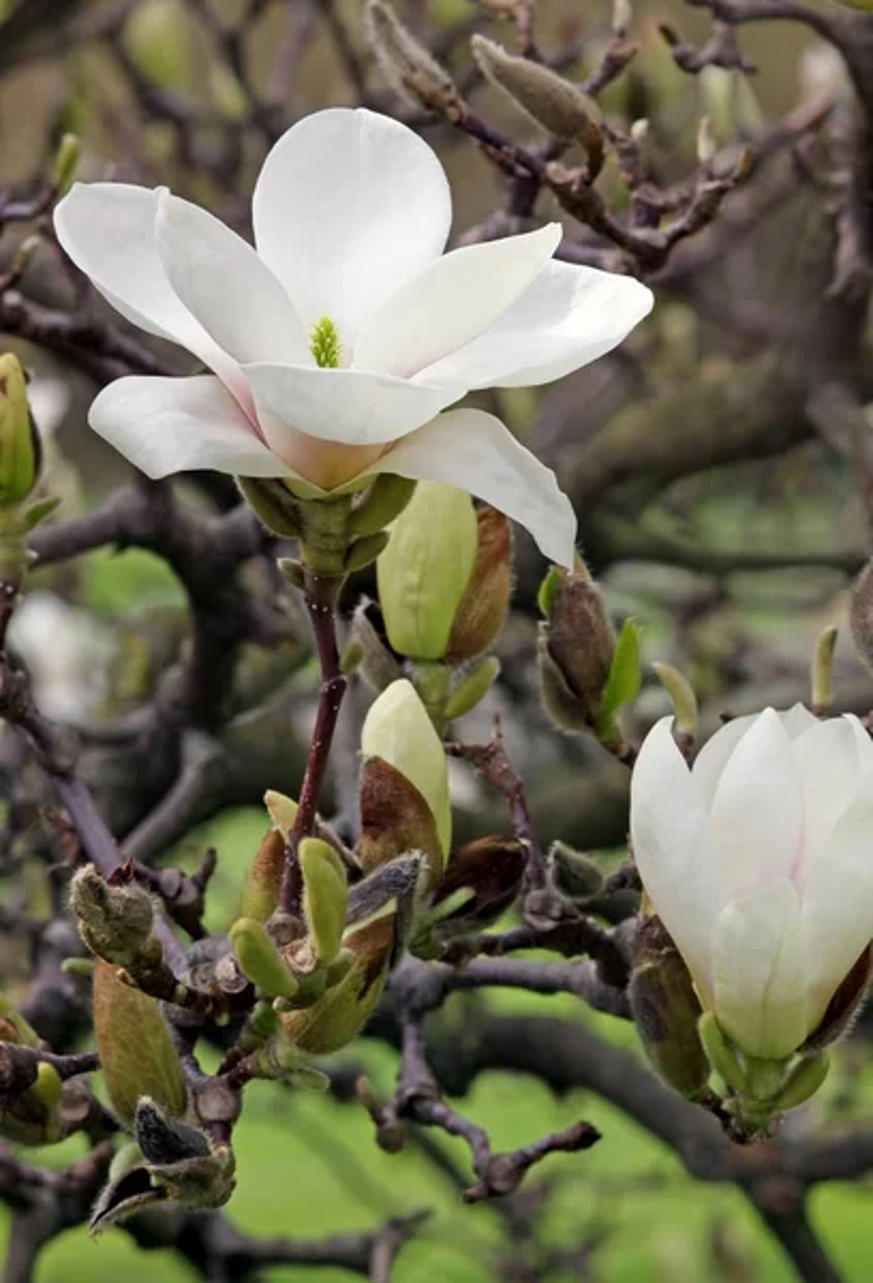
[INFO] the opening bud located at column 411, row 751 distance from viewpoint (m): 0.61
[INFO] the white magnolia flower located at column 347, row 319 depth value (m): 0.59
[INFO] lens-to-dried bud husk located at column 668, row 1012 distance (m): 0.59
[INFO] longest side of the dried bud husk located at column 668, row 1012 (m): 0.04
